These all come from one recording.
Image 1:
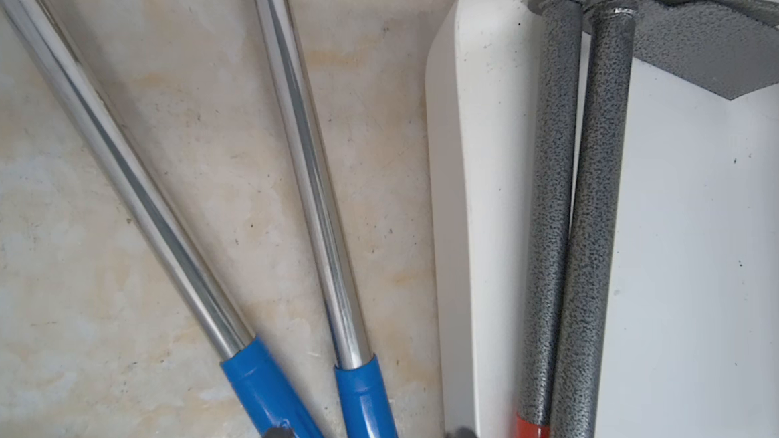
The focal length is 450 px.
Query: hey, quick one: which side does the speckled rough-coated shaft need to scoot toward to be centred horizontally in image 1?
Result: left
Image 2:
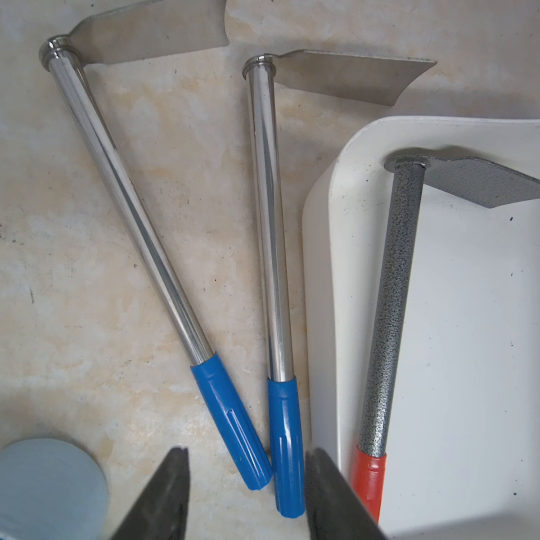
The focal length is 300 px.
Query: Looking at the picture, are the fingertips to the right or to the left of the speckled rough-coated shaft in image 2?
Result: left
